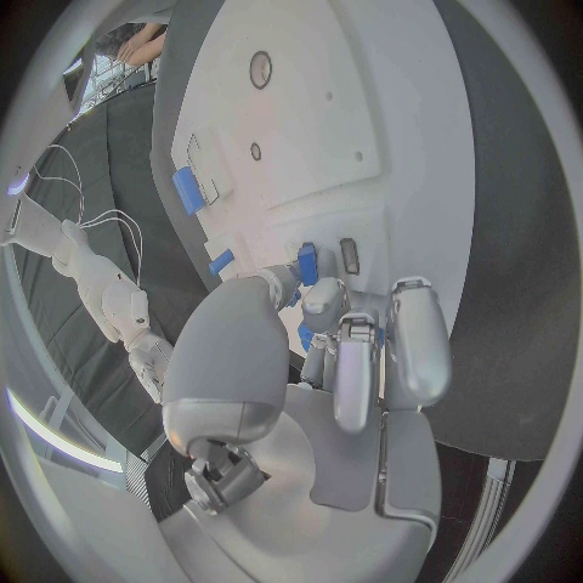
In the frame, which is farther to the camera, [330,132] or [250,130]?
[250,130]

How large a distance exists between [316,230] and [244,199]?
95 mm

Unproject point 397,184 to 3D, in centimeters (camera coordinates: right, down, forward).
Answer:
(5.6, -4.8, 7.1)

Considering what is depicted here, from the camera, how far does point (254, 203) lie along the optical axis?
157mm

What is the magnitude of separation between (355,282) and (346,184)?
5.8 centimetres

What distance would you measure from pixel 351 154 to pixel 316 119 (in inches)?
1.04

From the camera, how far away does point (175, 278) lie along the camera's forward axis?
3.037ft

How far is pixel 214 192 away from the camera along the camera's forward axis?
15.8 centimetres

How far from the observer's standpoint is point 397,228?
0.08 metres

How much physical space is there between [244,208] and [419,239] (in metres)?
0.17

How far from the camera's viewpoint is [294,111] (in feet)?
0.25

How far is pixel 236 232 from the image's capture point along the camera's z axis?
0.21 metres

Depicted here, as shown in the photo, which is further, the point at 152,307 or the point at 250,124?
the point at 152,307

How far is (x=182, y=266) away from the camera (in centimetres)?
93.7

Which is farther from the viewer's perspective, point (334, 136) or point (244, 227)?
point (244, 227)

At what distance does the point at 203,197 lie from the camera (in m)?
0.20

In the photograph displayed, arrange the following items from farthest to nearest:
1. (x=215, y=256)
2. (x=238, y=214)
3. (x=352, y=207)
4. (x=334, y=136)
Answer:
(x=215, y=256), (x=238, y=214), (x=352, y=207), (x=334, y=136)

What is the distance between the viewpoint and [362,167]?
7.3 centimetres

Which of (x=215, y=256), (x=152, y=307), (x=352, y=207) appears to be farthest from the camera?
(x=152, y=307)

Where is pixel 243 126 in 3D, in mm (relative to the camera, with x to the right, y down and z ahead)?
(-41, -108, 104)

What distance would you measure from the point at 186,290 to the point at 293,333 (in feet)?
3.43

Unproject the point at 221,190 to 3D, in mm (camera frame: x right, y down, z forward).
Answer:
(-79, -91, 156)
